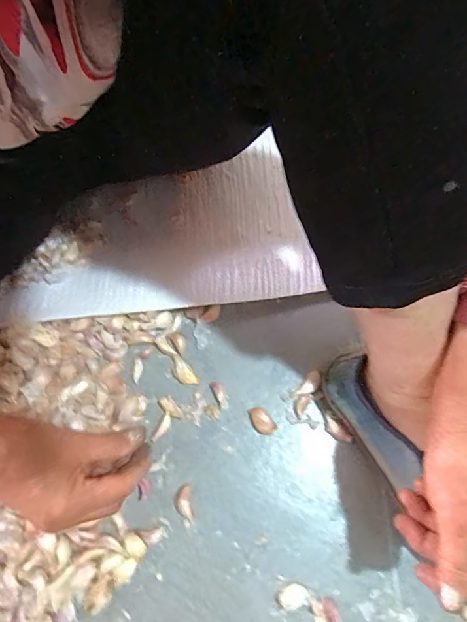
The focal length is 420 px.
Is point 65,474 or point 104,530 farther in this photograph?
point 104,530

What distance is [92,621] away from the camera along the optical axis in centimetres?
36.7

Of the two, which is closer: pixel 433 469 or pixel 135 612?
pixel 433 469

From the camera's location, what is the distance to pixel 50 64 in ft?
0.784

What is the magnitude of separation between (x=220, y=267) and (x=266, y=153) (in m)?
0.169

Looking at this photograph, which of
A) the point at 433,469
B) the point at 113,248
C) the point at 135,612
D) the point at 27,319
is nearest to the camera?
the point at 433,469

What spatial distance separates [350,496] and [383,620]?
4.10 inches

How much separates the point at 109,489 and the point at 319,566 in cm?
20.7

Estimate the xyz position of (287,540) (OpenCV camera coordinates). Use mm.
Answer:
(50, 213, 389)

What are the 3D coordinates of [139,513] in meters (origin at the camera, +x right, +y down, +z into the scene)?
(-0.089, 0.192, 0.395)

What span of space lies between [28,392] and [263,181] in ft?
1.140

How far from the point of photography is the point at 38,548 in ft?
1.235

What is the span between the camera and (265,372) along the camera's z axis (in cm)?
44.0

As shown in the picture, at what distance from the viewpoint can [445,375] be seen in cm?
29.2

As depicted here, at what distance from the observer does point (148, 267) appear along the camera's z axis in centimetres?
46.3

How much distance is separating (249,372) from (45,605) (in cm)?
27.5

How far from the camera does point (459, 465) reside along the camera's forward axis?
0.277 m

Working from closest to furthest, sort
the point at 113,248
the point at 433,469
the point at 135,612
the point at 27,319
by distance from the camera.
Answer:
the point at 433,469 < the point at 135,612 < the point at 27,319 < the point at 113,248

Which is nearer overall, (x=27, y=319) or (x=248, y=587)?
(x=248, y=587)

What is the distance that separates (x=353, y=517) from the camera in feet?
1.298

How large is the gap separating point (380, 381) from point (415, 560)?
183mm

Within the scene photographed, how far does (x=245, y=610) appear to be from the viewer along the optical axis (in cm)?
37.3

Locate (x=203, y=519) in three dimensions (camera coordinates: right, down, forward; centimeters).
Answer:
(-2.8, 19.8, 39.7)
